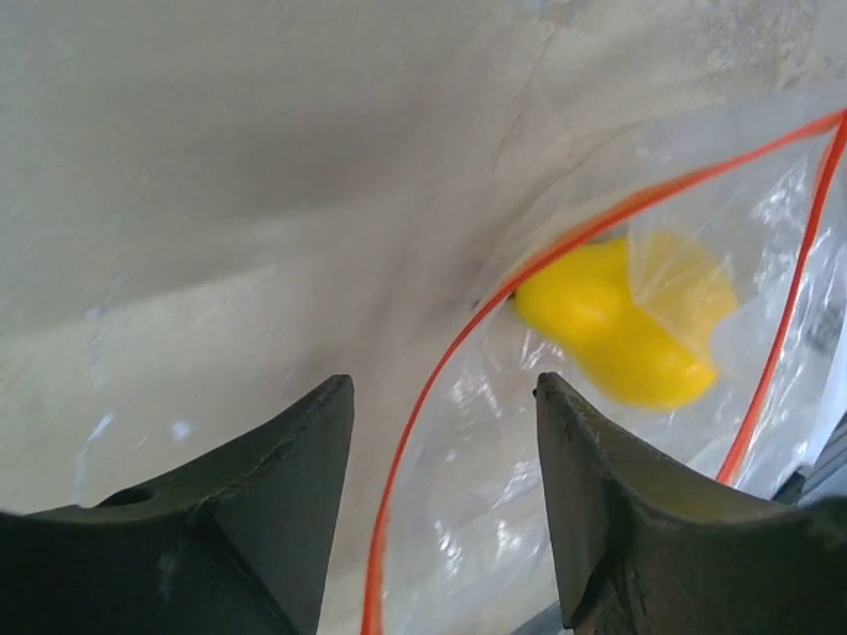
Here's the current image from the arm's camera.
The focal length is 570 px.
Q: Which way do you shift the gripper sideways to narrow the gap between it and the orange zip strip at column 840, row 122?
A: right
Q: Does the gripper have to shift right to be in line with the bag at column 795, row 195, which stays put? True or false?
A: true
